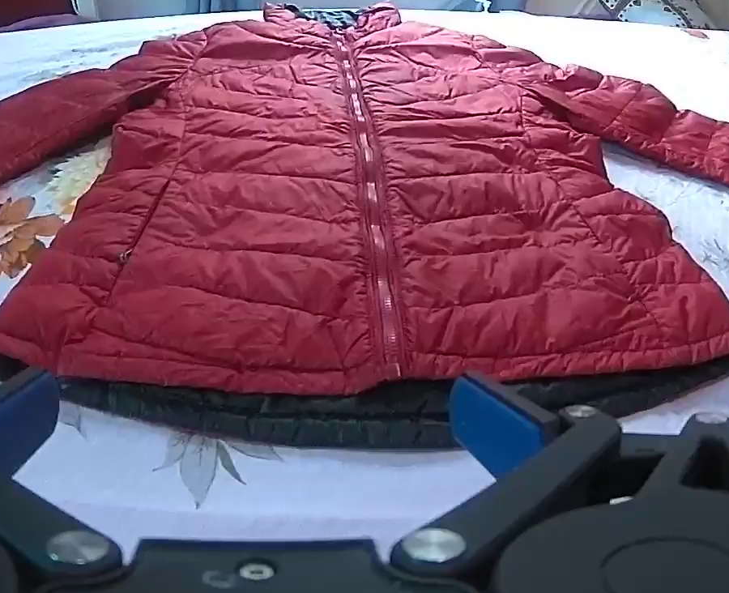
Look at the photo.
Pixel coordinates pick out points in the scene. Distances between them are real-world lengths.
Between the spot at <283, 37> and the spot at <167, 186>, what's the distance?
about 33.6 cm

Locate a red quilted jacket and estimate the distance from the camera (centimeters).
<355, 210>, 43.9 cm

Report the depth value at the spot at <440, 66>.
about 67.3 cm

